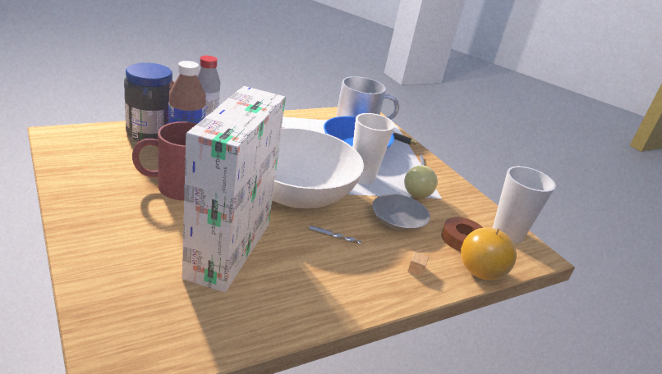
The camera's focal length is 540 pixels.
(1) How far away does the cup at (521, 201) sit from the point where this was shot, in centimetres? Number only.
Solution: 81.6
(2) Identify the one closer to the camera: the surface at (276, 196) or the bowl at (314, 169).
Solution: surface at (276, 196)
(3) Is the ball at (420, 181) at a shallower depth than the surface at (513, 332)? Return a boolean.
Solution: True
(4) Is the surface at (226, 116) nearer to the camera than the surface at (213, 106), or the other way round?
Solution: surface at (226, 116)
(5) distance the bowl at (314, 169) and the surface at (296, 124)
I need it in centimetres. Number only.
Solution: 20.3
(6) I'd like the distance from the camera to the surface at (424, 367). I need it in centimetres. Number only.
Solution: 152.8
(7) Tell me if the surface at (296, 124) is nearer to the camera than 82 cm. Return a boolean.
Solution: False
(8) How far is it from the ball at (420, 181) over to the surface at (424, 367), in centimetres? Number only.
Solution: 82.5
